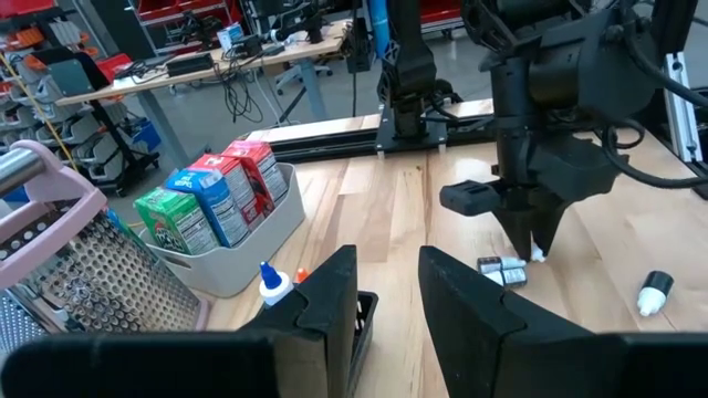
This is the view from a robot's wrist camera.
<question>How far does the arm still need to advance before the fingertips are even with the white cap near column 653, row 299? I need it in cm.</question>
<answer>~17.1 centimeters</answer>
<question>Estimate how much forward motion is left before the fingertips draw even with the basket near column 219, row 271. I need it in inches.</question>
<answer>~10.5 inches</answer>
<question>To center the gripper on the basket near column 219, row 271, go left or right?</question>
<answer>left</answer>
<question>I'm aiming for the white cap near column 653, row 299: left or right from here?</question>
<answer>right</answer>
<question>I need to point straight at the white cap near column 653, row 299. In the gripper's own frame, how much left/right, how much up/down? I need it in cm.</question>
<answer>right by 25.2 centimeters and down by 13.2 centimeters</answer>
